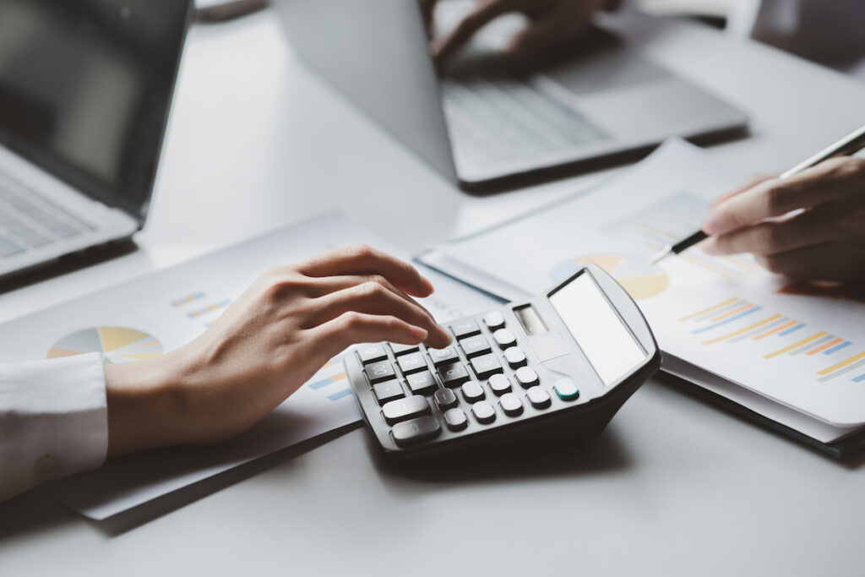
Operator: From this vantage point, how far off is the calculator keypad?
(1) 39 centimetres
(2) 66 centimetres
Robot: 2
